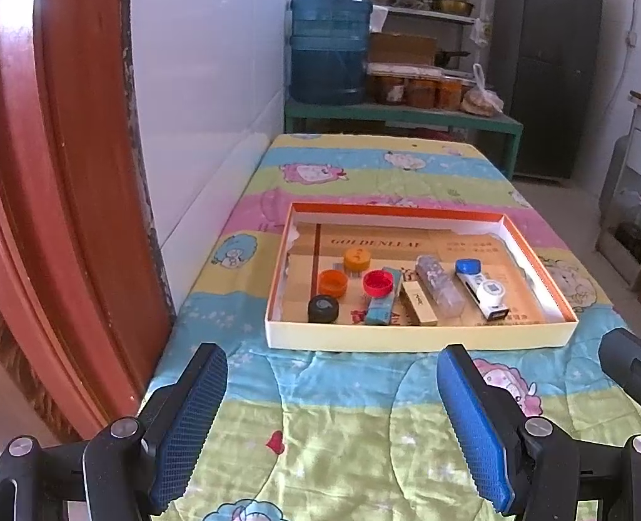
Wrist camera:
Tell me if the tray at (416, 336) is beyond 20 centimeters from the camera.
yes
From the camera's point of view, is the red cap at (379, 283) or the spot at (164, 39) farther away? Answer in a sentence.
Comparing how far the spot at (164, 39) and the red cap at (379, 283) are from the camera, the farther is the red cap at (379, 283).
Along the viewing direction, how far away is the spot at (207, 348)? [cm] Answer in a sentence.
The z-distance from the camera to the spot at (207, 348) is 11.4 centimeters.
